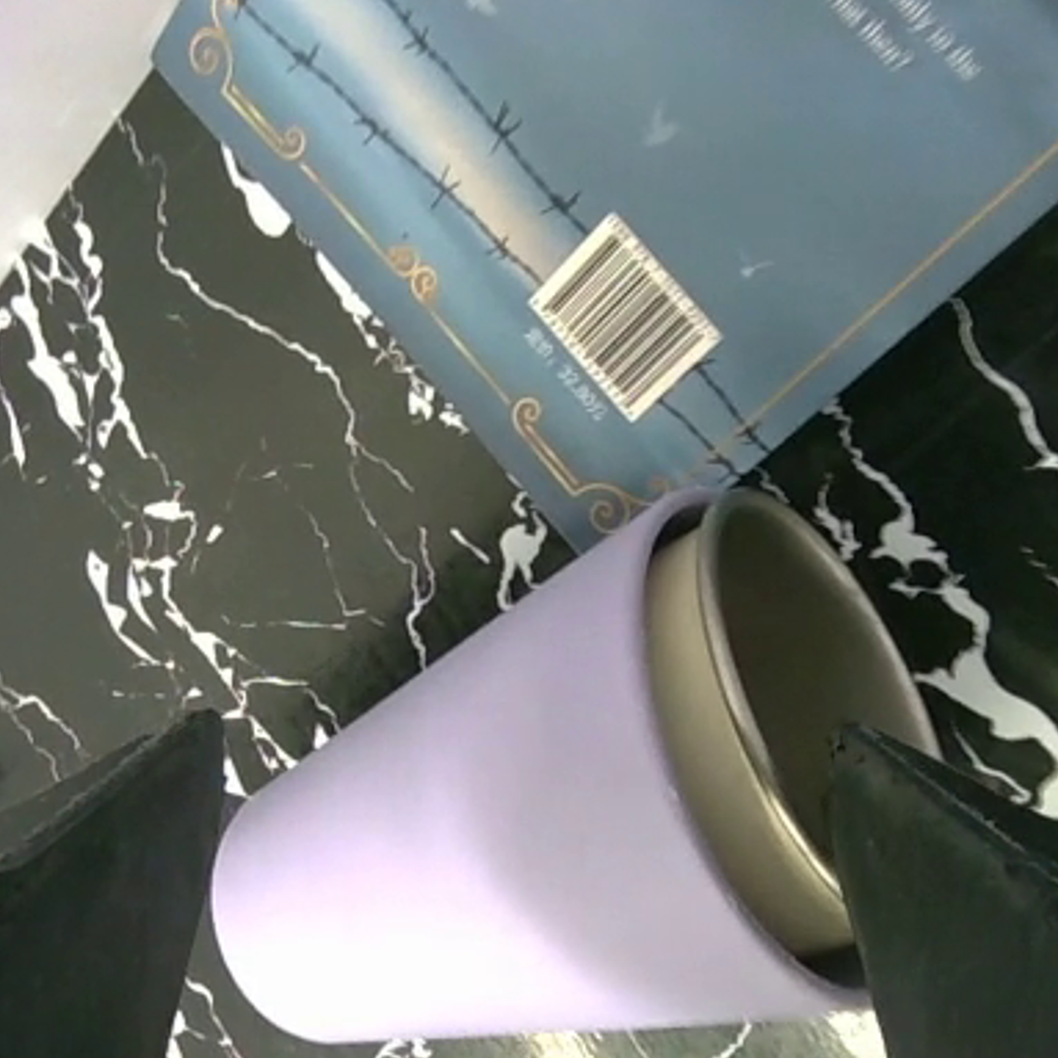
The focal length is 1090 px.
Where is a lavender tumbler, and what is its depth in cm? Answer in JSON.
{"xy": [564, 832], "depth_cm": 15.5}
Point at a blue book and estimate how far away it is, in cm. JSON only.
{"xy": [645, 178], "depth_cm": 19.0}
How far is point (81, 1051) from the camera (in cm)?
10.4
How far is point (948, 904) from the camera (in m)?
0.10
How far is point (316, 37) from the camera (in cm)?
20.6
